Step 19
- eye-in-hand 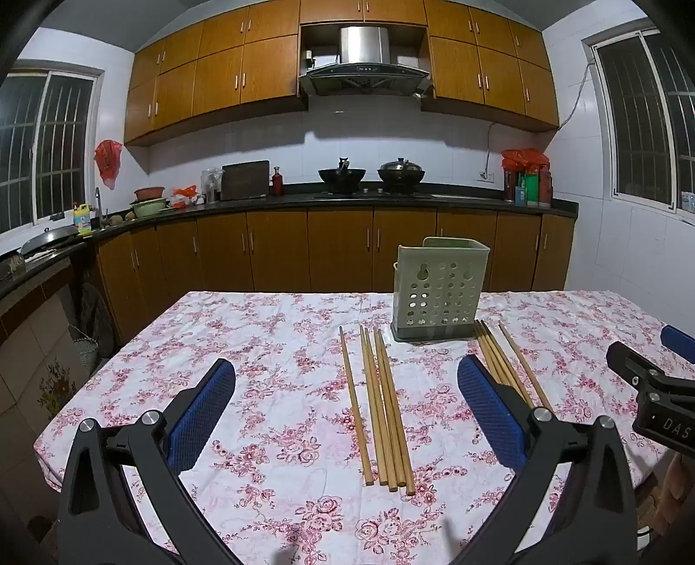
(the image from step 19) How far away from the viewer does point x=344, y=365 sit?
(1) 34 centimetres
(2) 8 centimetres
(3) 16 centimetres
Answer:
1
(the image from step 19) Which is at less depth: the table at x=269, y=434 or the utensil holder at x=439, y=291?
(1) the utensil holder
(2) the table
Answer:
2
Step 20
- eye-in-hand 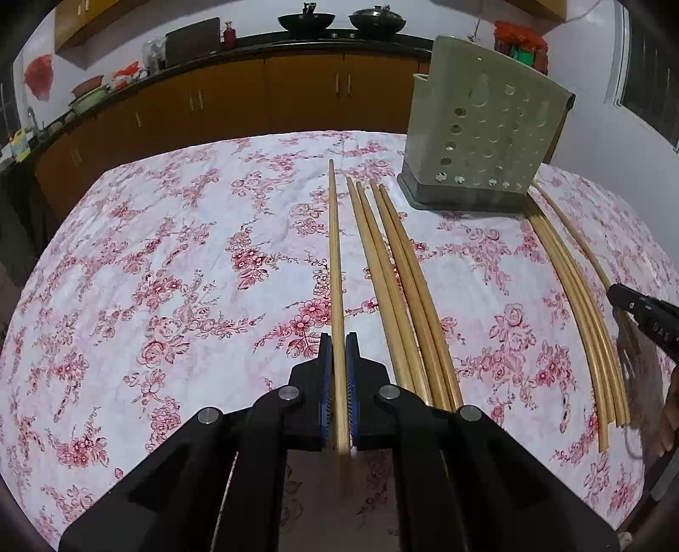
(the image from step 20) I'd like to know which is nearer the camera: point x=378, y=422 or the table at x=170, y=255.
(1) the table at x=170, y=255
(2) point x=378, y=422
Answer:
2
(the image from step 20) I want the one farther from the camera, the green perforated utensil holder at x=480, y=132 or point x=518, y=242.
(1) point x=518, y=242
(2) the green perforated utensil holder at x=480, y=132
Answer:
1
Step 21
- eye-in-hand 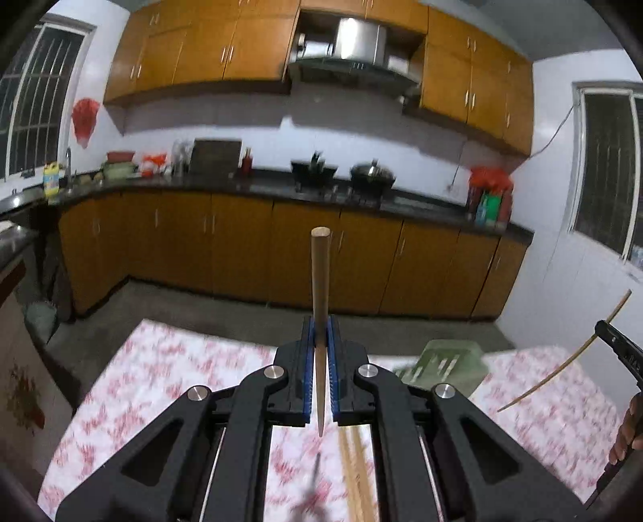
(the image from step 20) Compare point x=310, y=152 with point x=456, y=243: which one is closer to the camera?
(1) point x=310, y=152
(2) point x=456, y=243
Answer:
2
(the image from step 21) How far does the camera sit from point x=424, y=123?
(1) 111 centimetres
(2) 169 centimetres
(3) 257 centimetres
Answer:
2
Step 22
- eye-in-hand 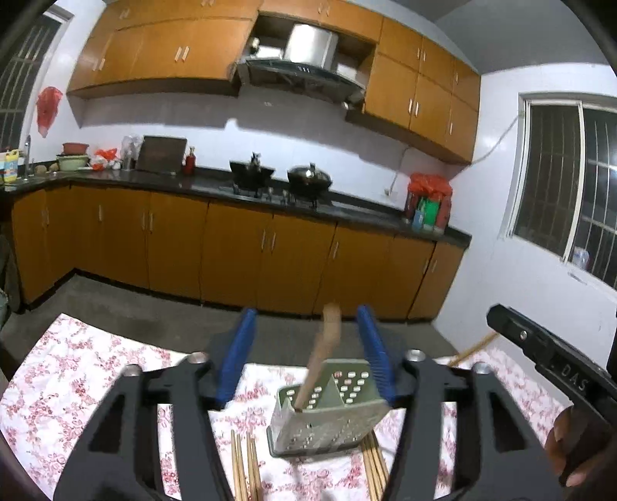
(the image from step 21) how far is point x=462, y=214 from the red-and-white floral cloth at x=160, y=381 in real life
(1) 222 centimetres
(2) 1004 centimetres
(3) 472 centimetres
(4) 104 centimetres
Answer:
1
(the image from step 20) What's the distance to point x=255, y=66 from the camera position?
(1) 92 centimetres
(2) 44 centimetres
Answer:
1
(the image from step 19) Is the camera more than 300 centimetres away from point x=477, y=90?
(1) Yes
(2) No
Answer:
2
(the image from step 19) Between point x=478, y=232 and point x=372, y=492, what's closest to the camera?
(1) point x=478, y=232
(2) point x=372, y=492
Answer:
2
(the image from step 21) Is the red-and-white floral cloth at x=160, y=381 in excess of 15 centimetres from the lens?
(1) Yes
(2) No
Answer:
1
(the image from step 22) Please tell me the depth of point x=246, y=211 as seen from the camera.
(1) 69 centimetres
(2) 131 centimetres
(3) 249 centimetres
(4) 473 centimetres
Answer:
2
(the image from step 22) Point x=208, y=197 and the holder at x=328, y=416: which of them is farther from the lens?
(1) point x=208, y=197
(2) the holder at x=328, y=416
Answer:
1
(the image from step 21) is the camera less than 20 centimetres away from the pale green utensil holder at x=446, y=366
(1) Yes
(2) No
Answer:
2
